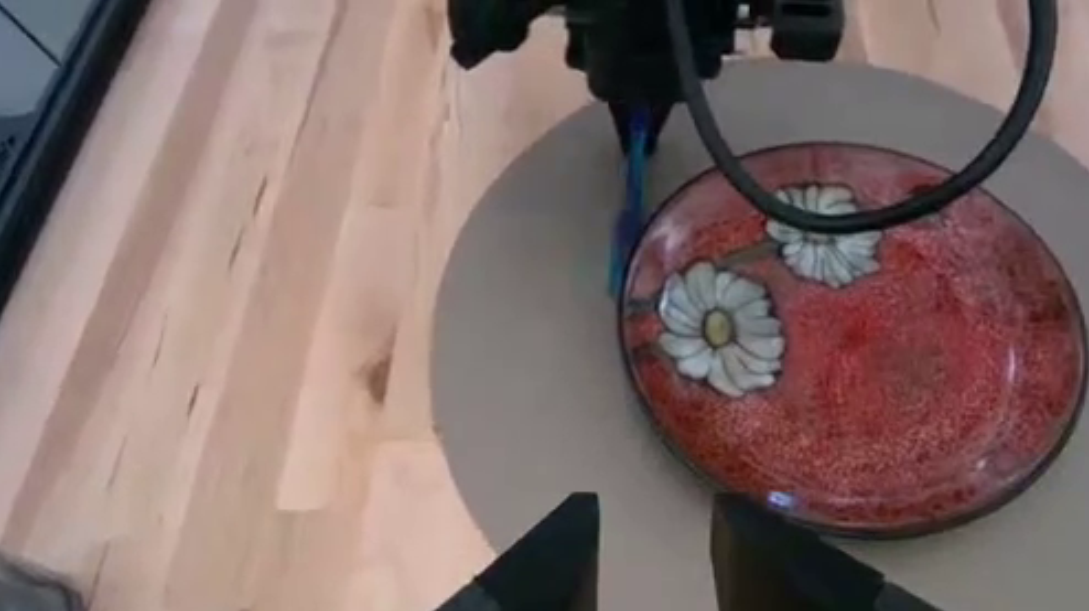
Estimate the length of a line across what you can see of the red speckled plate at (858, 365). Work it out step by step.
Physical size ≈ 20.8 cm
Opposite edges: (621, 343), (1085, 374)
Apparent size = √((1085 − 621)² + (374 − 343)²) = 465 px
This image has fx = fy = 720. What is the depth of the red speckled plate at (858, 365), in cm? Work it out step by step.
Depth = focal length × physical size ÷ apparent size = 720 × 20.8 ÷ 465 = 32.2 cm
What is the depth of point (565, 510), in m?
0.099
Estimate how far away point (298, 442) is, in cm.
35.0
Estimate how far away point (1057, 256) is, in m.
0.372
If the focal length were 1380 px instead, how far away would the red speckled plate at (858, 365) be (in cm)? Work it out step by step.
Depth = focal length × physical size ÷ apparent size = 1380 × 20.8 ÷ 465 = 61.7 cm
